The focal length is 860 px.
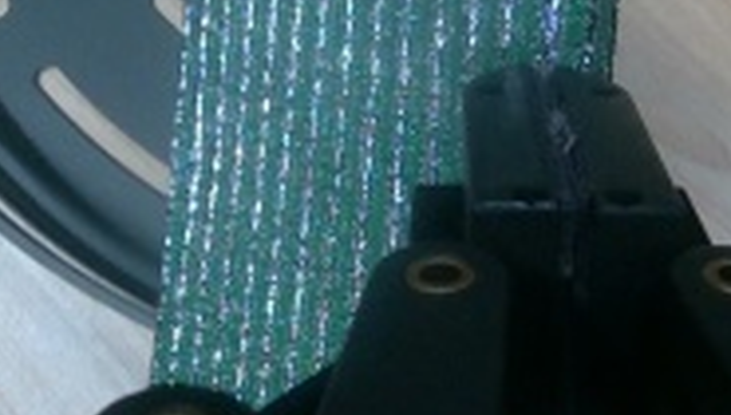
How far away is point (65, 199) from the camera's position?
253 mm

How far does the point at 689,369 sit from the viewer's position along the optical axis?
0.07m

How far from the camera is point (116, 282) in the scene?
0.25 metres

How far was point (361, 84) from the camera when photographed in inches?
5.93

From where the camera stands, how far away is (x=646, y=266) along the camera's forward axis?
0.08 meters

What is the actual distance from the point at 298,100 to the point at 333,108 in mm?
10

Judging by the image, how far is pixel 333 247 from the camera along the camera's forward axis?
0.15 m

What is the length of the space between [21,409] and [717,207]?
206mm

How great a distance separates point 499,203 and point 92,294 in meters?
0.19

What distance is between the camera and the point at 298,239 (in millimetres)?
163

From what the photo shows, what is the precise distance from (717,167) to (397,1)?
153mm

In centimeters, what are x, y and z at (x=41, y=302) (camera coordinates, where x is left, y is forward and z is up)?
(8.9, 25.3, -2.5)

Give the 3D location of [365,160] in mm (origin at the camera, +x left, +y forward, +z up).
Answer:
(0, 148, 8)

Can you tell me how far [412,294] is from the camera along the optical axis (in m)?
0.07

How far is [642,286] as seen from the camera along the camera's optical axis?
0.254ft

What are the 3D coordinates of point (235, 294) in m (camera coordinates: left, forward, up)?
(0.025, 0.174, -0.016)
